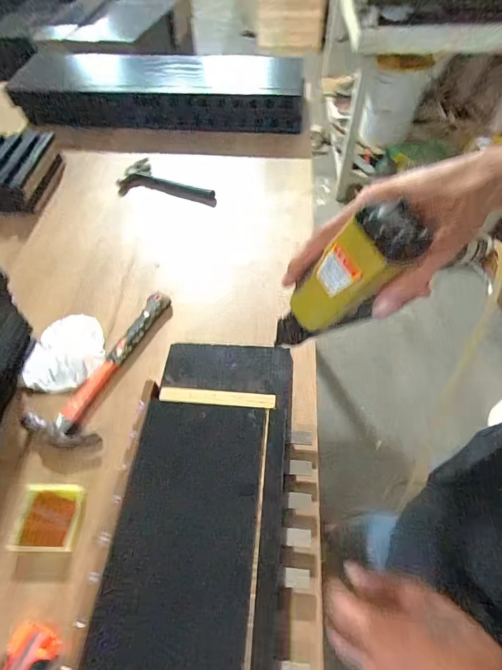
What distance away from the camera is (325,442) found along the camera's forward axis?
1.406m

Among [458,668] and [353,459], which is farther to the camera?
[353,459]

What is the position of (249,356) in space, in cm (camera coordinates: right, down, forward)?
(-0.3, 3.0, 53.1)

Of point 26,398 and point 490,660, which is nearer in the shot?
point 490,660

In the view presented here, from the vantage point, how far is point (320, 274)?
25.3cm

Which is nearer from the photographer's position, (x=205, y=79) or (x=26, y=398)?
(x=26, y=398)

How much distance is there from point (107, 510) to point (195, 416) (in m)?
0.141

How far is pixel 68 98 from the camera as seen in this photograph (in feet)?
2.804

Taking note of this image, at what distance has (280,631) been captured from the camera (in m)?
0.357

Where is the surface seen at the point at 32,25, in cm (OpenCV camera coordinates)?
(-120.0, -170.1, 202.1)

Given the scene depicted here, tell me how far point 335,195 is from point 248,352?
6.540ft

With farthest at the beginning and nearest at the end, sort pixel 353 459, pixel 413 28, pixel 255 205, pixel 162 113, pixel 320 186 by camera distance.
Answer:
pixel 320 186 → pixel 413 28 → pixel 353 459 → pixel 162 113 → pixel 255 205

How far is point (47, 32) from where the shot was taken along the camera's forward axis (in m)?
1.990

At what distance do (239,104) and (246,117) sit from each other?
0.042 m

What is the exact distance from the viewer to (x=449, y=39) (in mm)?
1548

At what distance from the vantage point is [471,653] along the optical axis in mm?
253

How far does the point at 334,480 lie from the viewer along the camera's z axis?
135.3 centimetres

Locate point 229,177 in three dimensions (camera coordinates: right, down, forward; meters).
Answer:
(-0.044, -0.331, 0.772)

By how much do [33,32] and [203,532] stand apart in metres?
2.734

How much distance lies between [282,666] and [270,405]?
251 millimetres

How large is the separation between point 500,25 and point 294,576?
204.8cm

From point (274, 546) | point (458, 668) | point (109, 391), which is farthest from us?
point (109, 391)

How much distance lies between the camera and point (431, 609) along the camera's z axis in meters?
0.278
